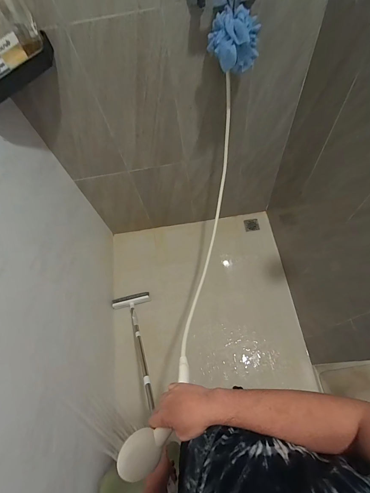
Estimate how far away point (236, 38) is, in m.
0.690
